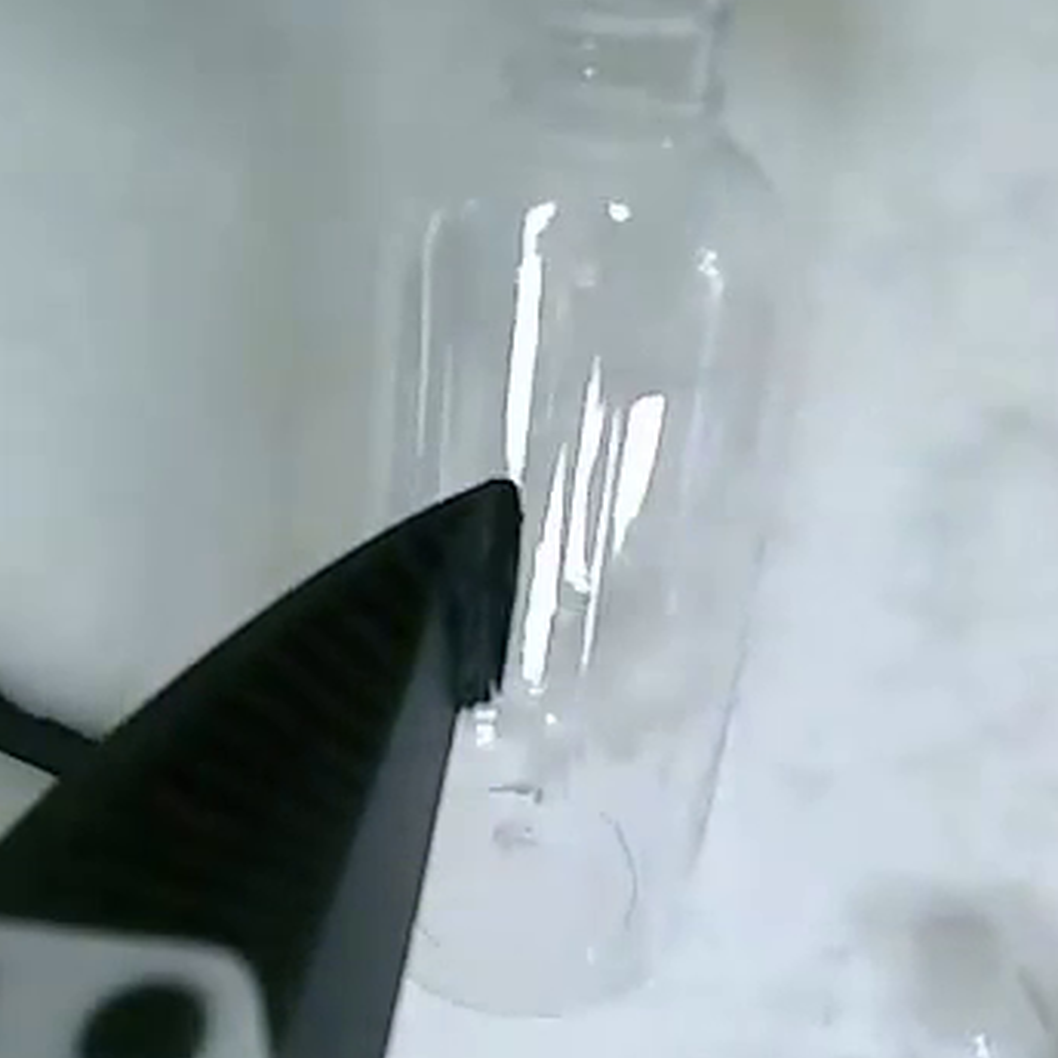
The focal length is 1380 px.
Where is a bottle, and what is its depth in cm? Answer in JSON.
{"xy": [582, 355], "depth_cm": 16.2}
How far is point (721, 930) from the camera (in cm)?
20.8
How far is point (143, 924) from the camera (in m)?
0.08
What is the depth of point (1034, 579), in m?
0.18
